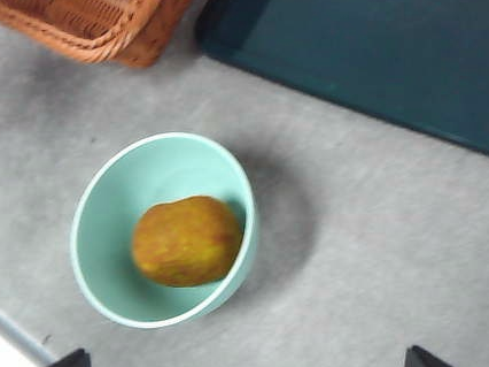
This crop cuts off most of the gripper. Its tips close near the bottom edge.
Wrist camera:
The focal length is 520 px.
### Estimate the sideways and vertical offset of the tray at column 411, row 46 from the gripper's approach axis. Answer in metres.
Right: 0.106 m, up: 0.067 m

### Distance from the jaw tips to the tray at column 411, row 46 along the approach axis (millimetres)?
~256 mm

